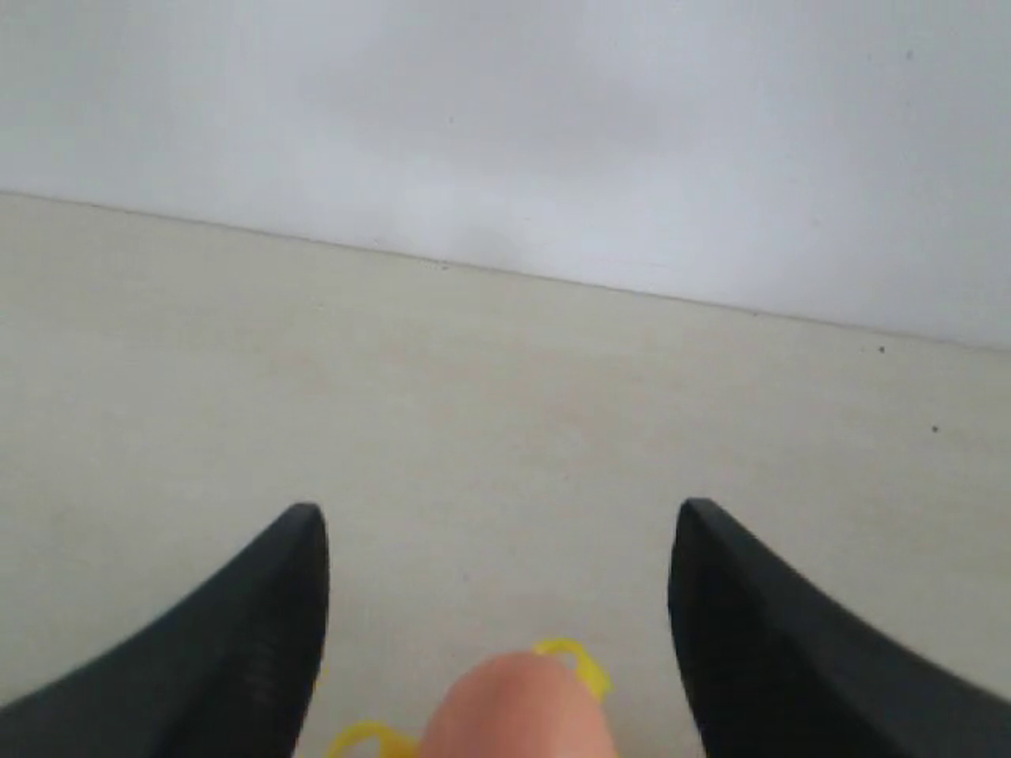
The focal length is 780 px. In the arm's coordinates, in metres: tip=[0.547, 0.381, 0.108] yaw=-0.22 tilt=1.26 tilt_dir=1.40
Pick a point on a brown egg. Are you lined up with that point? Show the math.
Brown egg: pixel (517, 706)
Going straight down, the gripper lands at: (534, 703)
Offset right in the picture: about -0.003 m
Offset up in the picture: about -0.001 m
Picture right, in the arm's axes = (cos(yaw), sin(yaw)) = (cos(-0.22), sin(-0.22)) = (0.976, -0.218)
Picture up, in the arm's axes = (-sin(yaw), cos(yaw)) = (0.218, 0.976)
Move = offset right * picture right + offset up * picture up = -0.003 * (0.976, -0.218) + (-0.001) * (0.218, 0.976) = (-0.003, 0.000) m
Target = tip + move = (0.547, 0.381) + (-0.003, 0.000) = (0.544, 0.381) m
Length of the move = sqrt((-0.003)^2 + 0.000^2) = 0.003 m
Lined up (within 0.02 m)? 0.003 < 0.02, so yes
